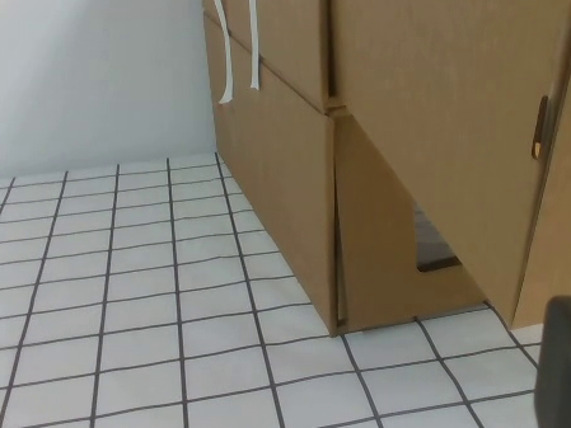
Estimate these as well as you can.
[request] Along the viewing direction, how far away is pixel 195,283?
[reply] 53.1 cm
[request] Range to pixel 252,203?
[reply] 62.8 cm
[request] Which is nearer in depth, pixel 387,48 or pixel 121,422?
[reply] pixel 387,48
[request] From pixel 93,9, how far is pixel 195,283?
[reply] 28.7 cm
